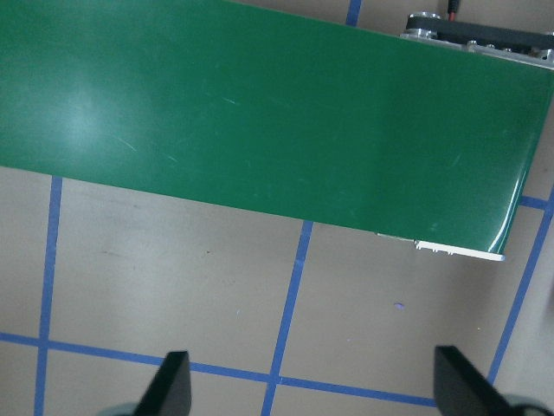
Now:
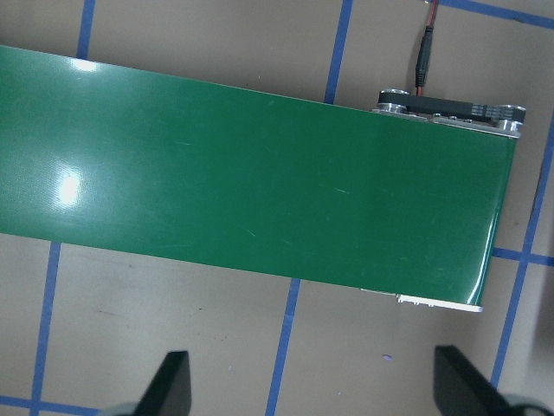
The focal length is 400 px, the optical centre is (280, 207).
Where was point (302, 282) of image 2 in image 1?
[315, 224]
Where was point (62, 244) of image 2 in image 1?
[64, 180]
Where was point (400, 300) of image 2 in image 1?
[418, 246]
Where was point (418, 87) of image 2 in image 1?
[451, 13]
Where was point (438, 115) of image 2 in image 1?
[474, 43]
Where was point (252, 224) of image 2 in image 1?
[264, 161]
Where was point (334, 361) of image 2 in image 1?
[345, 308]
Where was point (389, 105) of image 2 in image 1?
[419, 31]
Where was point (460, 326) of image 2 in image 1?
[477, 276]
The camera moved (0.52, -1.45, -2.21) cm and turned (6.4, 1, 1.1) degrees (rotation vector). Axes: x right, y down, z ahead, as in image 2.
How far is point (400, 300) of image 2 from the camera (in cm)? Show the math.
In image 1: (418, 246)
Lens distortion: small
Corrected for the turn = (418, 246) rotated by (-6.4, -1, -1.1) degrees = (414, 289)
Shift in x = 414 - 400 = 14 px
Pixels from centre = 414 - 280 = 134 px
Depth = (focal length * move right - pixels from centre * move ahead) / shift = (400 * 0.52 - 134 * (-2.21)) / 14 = (208 - (-296.14)) / 14 = 504.14 / 14 = 36.0 cm
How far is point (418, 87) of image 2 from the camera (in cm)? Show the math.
In image 1: (451, 13)
Lens distortion: small
Corrected for the turn = (451, 13) rotated by (-6.4, -1, -1.1) degrees = (432, 64)
Shift in y = 64 - 87 = -23 px
Pixels from centre = 64 - 207 = -143 px
Depth = (focal length * move down - pixels from centre * move ahead) / shift = (400 * (-1.45) - (-143) * (-2.21)) / (-23) = (-580 - 316.03) / (-23) = -896.03 / (-23) = 39.0 cm
